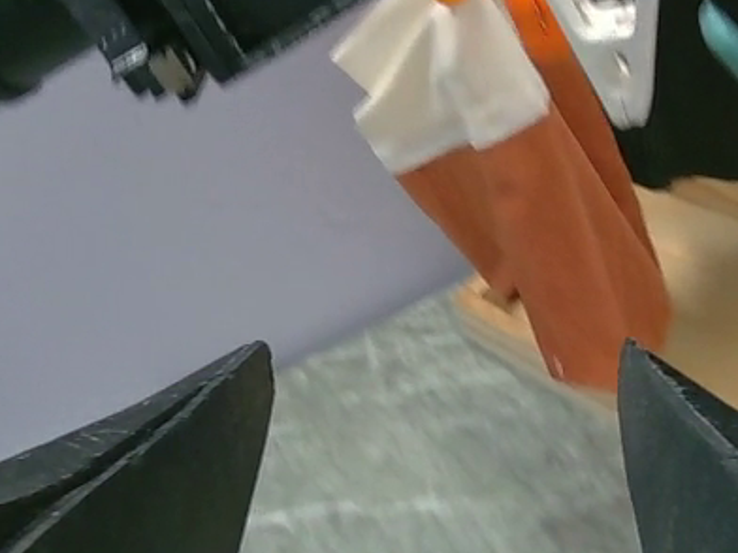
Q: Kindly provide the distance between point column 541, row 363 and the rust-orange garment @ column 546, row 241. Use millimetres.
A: 242 millimetres.
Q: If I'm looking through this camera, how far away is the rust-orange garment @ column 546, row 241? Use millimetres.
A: 315 millimetres.
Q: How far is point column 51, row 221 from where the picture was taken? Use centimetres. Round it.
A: 55 centimetres.
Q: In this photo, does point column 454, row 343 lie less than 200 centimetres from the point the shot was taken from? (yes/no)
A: Yes.
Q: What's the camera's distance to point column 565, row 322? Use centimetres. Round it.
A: 32 centimetres.
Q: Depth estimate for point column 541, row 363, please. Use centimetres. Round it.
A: 54 centimetres.
